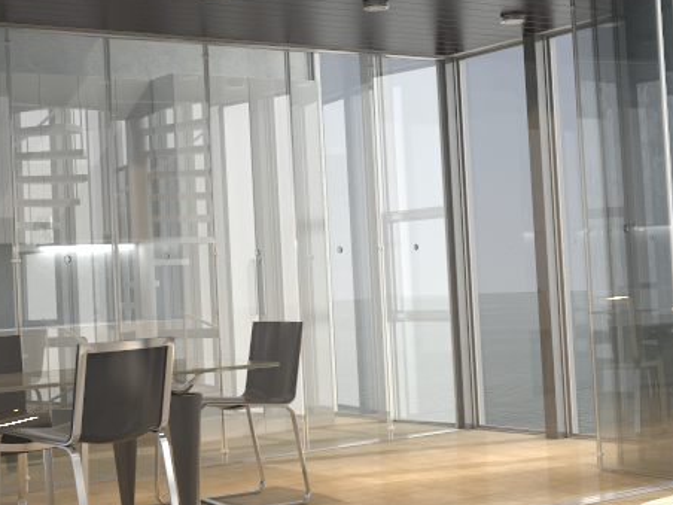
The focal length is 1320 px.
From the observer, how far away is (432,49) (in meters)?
9.23

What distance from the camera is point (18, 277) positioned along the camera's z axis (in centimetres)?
755

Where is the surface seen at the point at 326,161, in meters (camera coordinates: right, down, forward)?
(-0.07, -0.62, 8.93)

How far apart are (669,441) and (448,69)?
12.0ft

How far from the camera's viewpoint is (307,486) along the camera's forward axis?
22.1 ft

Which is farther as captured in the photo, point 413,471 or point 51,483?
point 413,471

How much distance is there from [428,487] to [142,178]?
2616 millimetres

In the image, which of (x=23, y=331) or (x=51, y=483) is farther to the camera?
(x=23, y=331)

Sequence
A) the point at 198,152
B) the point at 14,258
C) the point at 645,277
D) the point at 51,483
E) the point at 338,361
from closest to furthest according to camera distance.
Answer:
the point at 51,483, the point at 645,277, the point at 14,258, the point at 198,152, the point at 338,361

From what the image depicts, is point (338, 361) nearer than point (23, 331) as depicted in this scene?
No

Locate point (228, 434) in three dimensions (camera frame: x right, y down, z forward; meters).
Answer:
(-0.68, 1.14, 8.34)

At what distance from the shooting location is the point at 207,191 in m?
8.33

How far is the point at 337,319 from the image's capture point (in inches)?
351

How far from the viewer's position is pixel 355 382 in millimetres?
8972

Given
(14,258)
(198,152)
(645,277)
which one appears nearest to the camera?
(645,277)

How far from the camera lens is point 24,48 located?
25.1 ft

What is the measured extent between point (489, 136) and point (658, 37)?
8.56ft

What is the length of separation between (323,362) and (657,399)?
102 inches

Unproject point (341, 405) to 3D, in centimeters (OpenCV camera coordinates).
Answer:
(3, 103, 891)

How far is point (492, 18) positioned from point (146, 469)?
3494mm

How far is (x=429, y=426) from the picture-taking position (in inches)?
368

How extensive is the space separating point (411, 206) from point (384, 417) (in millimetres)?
1494

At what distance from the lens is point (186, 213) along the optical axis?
8.25 meters
